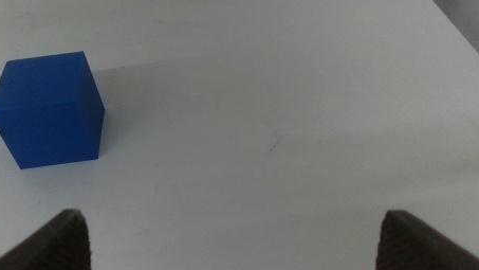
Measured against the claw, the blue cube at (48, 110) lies left.
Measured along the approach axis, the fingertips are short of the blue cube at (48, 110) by 16.0 cm.
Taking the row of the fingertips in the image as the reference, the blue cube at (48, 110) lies above it.
